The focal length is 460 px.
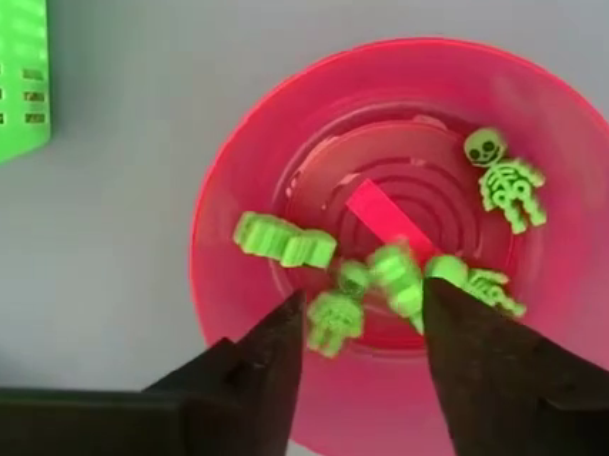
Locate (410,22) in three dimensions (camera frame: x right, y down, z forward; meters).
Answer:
(0.035, -0.067, 0.149)

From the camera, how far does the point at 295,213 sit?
0.160m

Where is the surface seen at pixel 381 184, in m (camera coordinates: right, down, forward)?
(0.026, -0.015, 0.156)

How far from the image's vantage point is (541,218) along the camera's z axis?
0.136 m

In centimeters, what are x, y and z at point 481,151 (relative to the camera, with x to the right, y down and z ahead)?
(5.4, -2.3, 13.9)

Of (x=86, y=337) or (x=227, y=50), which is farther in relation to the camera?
(x=86, y=337)

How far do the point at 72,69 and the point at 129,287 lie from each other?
0.271 ft

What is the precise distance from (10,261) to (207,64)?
0.110 metres

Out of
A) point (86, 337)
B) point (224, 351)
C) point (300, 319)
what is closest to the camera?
point (224, 351)

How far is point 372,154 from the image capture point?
0.154 m

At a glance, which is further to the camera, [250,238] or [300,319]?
[250,238]

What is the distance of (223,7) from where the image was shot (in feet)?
0.505

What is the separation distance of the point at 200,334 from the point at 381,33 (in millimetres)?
128

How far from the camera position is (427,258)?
158 mm

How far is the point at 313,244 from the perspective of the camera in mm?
150

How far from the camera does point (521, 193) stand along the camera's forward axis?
0.136m

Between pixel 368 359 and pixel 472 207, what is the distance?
0.065 m

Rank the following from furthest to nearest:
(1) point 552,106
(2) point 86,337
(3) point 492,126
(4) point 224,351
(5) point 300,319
(2) point 86,337
(3) point 492,126
(1) point 552,106
(5) point 300,319
(4) point 224,351

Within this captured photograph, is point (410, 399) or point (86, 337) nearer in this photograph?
point (410, 399)

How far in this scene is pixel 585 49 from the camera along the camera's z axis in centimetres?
14.6

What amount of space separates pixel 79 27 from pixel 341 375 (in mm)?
152

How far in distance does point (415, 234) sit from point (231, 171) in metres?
0.068

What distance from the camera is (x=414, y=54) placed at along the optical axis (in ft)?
0.366
